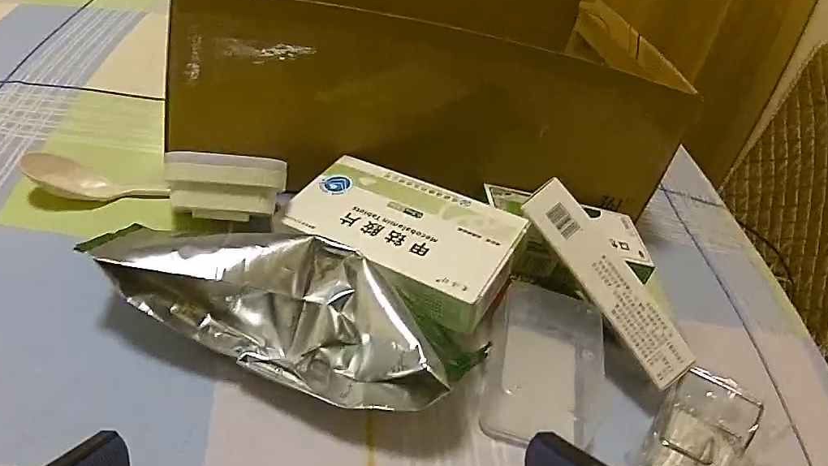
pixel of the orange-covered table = Not in view
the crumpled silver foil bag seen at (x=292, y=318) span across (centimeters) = 6
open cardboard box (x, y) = (x=422, y=99)
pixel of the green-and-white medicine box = (x=410, y=253)
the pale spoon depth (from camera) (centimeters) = 34
